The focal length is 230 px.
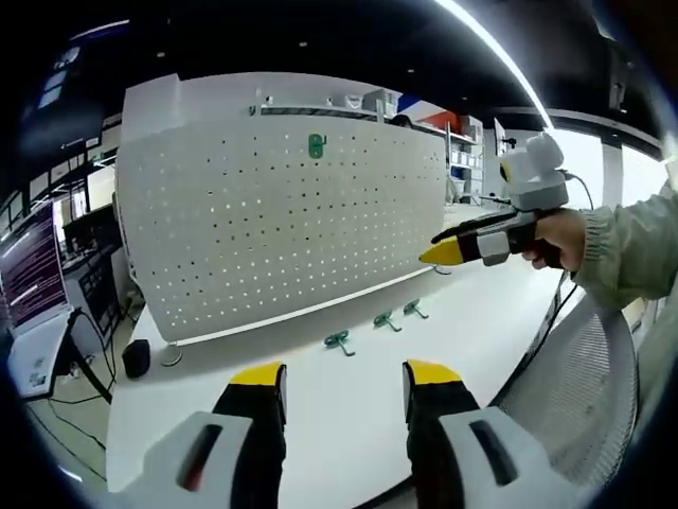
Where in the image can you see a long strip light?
(497, 48)

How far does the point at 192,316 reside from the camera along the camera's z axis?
0.32 m

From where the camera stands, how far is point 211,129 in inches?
9.96

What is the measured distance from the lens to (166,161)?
0.23 meters

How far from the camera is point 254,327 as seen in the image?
38.9 centimetres

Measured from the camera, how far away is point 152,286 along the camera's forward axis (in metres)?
0.27

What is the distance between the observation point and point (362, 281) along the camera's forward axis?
49.1 centimetres

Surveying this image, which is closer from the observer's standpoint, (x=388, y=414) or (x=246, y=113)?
(x=388, y=414)

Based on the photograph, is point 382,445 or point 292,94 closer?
point 382,445

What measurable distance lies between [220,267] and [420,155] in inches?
18.80

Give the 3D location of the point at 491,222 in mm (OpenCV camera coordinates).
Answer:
(183, -45, 230)

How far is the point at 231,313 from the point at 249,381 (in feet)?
1.08

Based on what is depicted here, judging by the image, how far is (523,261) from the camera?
0.62 meters

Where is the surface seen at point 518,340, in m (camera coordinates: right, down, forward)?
(0.325, 0.151, 0.299)

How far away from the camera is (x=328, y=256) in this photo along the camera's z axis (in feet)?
1.40

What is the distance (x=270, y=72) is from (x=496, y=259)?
10.566 ft

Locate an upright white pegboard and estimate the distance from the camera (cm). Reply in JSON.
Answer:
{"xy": [286, 223], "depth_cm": 36.5}

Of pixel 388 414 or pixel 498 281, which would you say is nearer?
pixel 388 414

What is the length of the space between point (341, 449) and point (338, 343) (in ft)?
0.61
